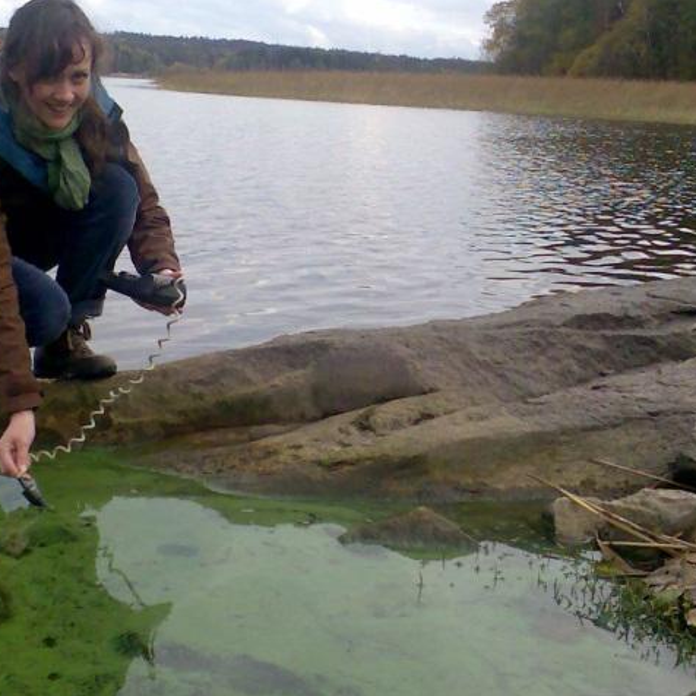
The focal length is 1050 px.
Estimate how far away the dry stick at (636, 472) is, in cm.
383.8
